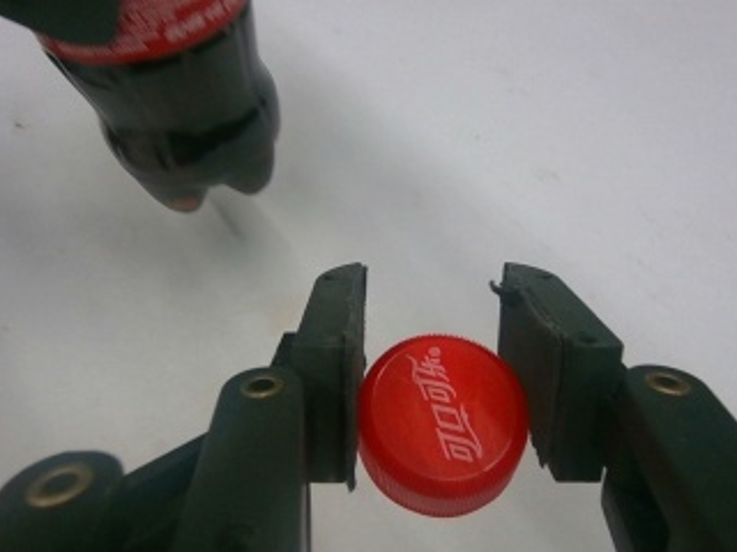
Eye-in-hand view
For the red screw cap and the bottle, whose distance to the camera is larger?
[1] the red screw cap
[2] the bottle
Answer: 2
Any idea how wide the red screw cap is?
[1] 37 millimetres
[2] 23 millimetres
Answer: 2
